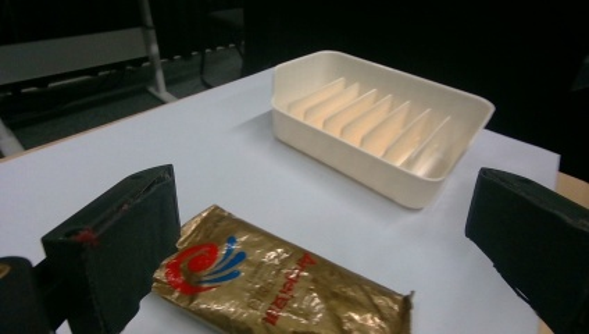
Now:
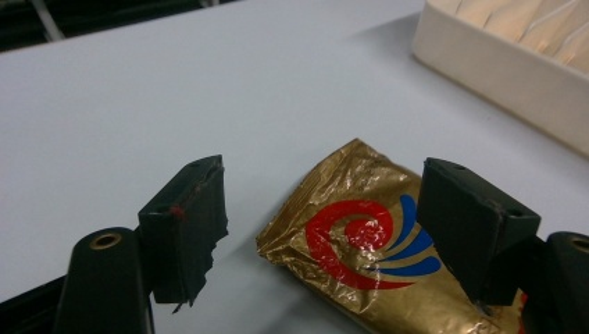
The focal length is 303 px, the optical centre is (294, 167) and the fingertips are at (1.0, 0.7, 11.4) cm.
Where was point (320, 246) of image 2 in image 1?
[172, 274]
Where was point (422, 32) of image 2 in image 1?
[275, 123]
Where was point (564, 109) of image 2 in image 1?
[357, 166]
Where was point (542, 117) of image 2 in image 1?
[351, 172]
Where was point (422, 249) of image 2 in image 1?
[231, 267]
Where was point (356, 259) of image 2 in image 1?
[191, 278]
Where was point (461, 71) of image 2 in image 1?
[303, 146]
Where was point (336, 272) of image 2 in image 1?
[179, 287]
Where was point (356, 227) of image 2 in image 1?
[195, 259]
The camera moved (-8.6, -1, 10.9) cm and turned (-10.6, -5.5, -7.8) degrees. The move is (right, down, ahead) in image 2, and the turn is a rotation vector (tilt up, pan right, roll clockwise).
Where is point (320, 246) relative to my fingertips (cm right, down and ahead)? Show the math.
Match in image 1: (172, 274)
Lens distortion: small
Without the rotation = (172, 274) rotated by (10.6, 5.5, 7.8) degrees = (200, 198)
Disparity in x = 200 - 320 = -120 px
Pixels from centre = 200 - 294 = -94 px
Depth = (focal length · move right - pixels from centre · move ahead) / disparity = (303 · (-8.6) - (-94) · 10.9) / (-120) = (-2605.8 - (-1024.6)) / (-120) = -1581.2 / (-120) = 13.2 cm
Right of the camera = (x - centre x) · depth / focal length = (320 - 294) · 13.2 / 303 = 1.1 cm
Down from the camera = (y - centre y) · depth / focal length = (246 - 167) · 13.2 / 303 = 3.4 cm
Offset = (right, down, depth) - fingertips = (1.1, 3.4, 13.2) - (1.0, 0.7, 11.4) = (0.1, 2.7, 1.8) cm
Between the fingers? no
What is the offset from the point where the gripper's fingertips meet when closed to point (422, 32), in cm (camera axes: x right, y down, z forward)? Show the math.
Match in image 1: (275, 123)
Lens distortion: small
Without the rotation = (275, 123) rotated by (10.6, 5.5, 7.8) degrees = (314, 63)
Disparity in x = 314 - 422 = -108 px
Pixels from centre = 314 - 294 = 20 px
Depth = (focal length · move right - pixels from centre · move ahead) / disparity = (303 · (-8.6) - 20 · 10.9) / (-108) = (-2605.8 - 218) / (-108) = -2823.8 / (-108) = 26.1 cm
Right of the camera ≈ 11.2 cm
Down from the camera ≈ -11.8 cm
Offset = (right, down, depth) - fingertips = (11.2, -11.8, 26.1) - (1.0, 0.7, 11.4) = (10.2, -12.5, 14.7) cm
Between the fingers? no
